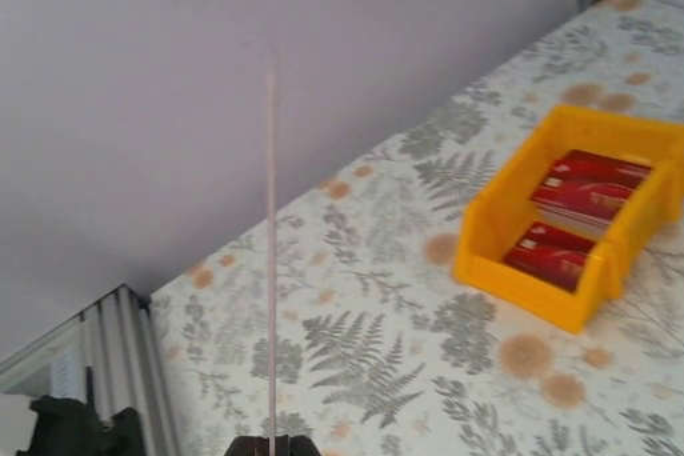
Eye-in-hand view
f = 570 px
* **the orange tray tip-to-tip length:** 184 millimeters.
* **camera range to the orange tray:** 469 millimeters.
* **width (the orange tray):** 129 millimeters.
